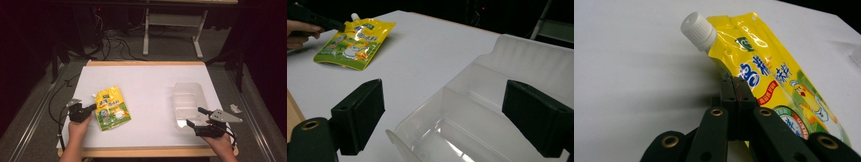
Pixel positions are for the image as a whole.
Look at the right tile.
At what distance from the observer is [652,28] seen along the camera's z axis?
18.4 cm

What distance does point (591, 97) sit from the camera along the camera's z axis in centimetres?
11.5

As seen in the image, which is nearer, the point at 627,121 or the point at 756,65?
the point at 627,121

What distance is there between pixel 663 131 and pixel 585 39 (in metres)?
0.122

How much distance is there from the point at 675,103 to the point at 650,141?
38mm

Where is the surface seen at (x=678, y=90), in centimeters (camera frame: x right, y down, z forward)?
(-3.8, 0.9, 14.4)

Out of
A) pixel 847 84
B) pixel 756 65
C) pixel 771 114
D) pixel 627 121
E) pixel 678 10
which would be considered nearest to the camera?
pixel 771 114

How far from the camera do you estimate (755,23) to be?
0.627 ft

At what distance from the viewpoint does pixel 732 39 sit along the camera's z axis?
0.147 meters

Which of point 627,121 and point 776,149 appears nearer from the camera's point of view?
point 776,149

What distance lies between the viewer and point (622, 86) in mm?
128

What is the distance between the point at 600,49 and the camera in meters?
0.143

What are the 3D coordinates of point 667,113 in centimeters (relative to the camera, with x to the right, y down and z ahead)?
(-4.4, 2.8, 12.7)

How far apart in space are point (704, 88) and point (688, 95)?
0.066 ft

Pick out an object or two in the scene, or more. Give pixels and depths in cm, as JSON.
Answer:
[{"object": "cap", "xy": [698, 31], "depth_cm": 10.1}]

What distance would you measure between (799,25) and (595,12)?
1.330 ft

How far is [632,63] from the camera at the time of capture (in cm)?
14.5

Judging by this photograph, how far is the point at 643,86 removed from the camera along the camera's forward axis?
135 millimetres
